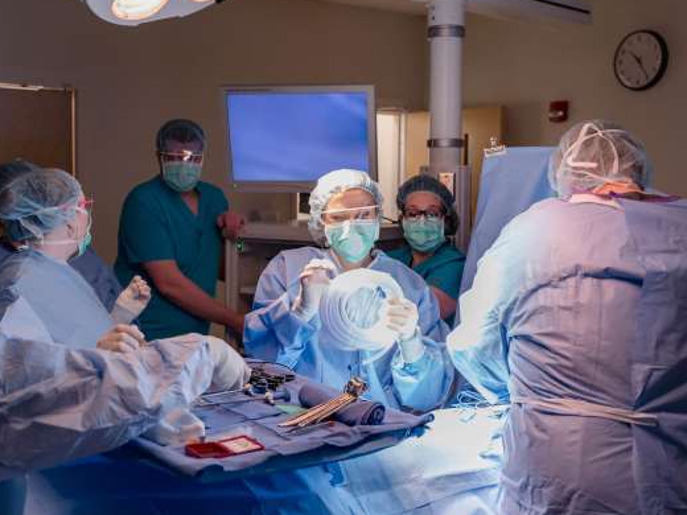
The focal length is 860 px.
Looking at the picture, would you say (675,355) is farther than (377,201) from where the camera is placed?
No

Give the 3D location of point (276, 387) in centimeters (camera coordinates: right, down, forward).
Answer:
(-14, 27, 176)

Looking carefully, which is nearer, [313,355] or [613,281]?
[613,281]

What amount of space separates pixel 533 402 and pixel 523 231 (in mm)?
328

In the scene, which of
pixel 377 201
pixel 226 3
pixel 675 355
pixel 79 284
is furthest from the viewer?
pixel 226 3

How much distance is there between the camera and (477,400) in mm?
2154

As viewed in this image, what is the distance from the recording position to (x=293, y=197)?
4887 millimetres

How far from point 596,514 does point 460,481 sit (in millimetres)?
286

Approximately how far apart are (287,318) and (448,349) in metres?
0.42

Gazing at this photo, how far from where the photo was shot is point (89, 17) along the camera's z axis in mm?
4311

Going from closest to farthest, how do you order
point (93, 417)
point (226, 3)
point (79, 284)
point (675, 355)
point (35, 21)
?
point (93, 417) < point (675, 355) < point (79, 284) < point (35, 21) < point (226, 3)

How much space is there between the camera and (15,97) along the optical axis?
162 inches

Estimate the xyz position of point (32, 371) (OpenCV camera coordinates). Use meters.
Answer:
(-0.43, 0.16, 1.20)

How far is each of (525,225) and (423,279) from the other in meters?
0.86

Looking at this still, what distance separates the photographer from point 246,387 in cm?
174

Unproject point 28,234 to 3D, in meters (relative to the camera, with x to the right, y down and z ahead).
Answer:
(-0.75, -0.05, 2.04)

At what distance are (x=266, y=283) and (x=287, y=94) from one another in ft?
3.20

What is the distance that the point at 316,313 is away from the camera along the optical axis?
209 cm

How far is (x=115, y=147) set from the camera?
447 centimetres

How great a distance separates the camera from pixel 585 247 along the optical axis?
159 cm

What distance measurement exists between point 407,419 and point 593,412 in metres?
0.33

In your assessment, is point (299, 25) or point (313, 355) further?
point (299, 25)

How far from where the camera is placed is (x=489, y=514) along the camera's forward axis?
67.3 inches
